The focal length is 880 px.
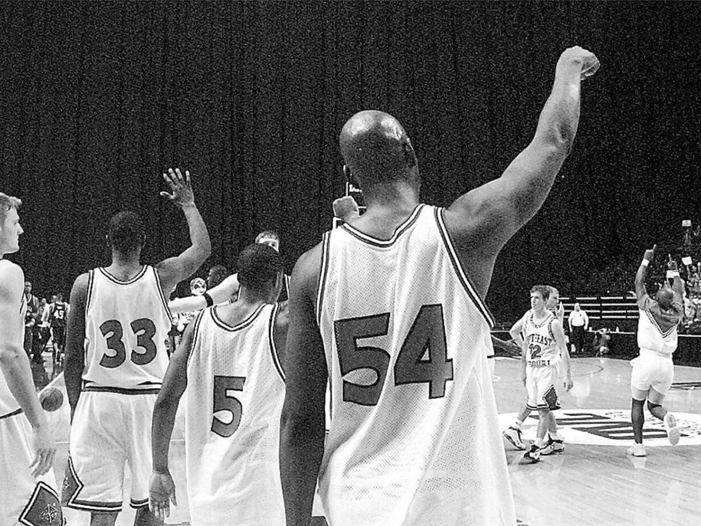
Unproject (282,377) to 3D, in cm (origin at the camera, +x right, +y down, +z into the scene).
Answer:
(-24, 41, 315)

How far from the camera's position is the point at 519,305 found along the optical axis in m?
26.5

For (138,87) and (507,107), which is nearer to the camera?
(138,87)

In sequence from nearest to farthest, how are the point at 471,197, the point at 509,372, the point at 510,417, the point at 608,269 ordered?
1. the point at 471,197
2. the point at 510,417
3. the point at 509,372
4. the point at 608,269

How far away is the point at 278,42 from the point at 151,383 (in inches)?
747

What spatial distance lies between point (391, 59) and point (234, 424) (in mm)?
20550

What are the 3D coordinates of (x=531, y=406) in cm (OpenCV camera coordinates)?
(169, 134, 819)

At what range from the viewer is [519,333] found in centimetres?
865

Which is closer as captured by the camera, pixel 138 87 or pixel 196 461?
pixel 196 461

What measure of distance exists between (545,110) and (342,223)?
0.55m

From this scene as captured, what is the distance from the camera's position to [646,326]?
837 cm

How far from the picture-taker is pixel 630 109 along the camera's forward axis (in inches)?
1076

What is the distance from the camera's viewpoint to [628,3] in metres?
25.9

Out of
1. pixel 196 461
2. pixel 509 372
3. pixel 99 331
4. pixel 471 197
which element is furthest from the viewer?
pixel 509 372

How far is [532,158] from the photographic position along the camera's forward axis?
190 centimetres

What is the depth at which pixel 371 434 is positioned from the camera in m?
1.92

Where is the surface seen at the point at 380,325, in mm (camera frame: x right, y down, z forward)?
(66, 137, 1932)

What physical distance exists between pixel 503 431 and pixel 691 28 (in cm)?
2144

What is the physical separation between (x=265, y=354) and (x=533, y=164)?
1551mm

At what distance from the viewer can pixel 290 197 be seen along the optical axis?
22533 mm

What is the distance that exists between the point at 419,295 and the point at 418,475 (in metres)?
0.38

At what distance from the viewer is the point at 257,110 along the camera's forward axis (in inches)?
871

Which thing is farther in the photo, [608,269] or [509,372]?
[608,269]
